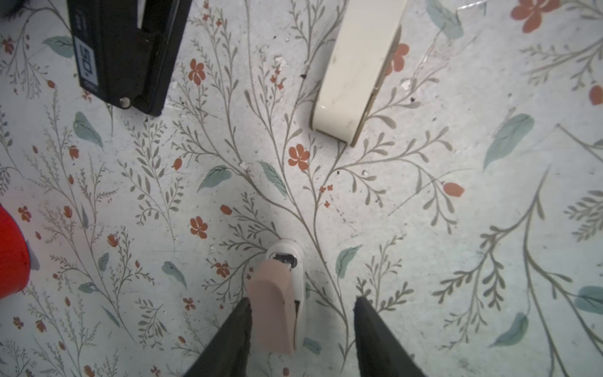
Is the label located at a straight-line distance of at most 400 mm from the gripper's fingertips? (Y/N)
Y.

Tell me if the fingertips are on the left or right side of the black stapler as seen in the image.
Right.

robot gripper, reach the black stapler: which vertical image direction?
Up.

